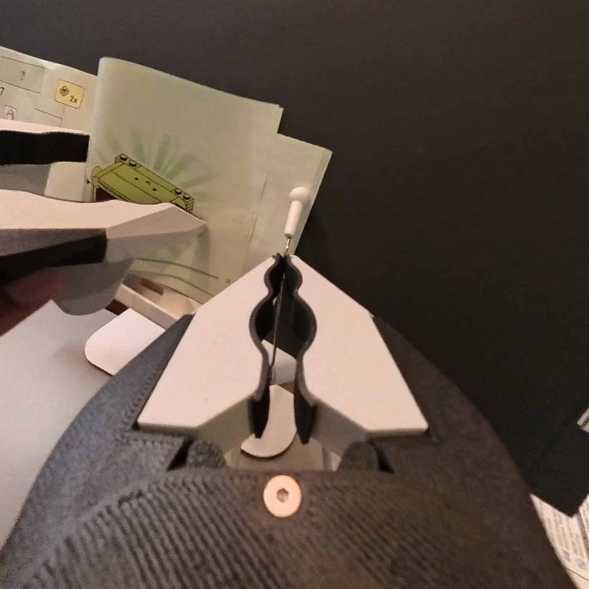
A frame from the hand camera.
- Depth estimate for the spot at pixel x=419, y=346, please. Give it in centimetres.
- Roughly 14.8 cm
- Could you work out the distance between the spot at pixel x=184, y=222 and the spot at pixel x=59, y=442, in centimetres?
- Roughly 11.2 cm
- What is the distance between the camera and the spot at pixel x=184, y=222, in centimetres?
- Roughly 15.1 cm
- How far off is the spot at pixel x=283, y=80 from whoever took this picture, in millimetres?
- Roughly 145 mm
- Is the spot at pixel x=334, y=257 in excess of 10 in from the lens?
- No
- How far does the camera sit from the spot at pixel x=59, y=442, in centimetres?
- Roughly 6.1 cm
